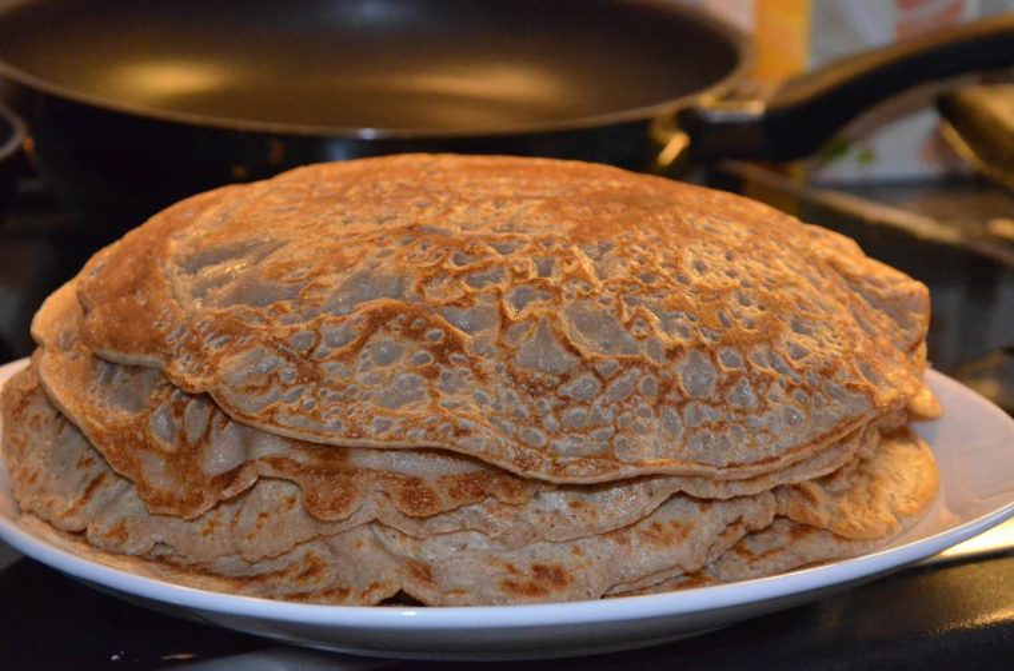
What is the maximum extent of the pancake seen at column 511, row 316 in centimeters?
21.5 cm
